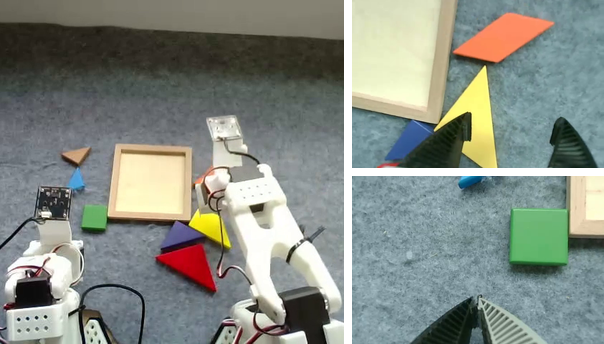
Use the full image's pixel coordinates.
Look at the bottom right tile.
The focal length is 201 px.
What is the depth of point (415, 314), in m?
0.137
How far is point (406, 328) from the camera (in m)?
0.137
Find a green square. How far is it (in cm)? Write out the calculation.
Position in the image: (538, 236)
Edge pixels: (510, 236), (568, 237)
Apparent span = √((568 - 510)² + (237 - 236)²) = 58 px
True span ≈ 3.5 cm
Distance from the camera = focal length · true span / apparent span = 201 · 3.5 / 58 = 12.1 cm
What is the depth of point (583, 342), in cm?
12.8
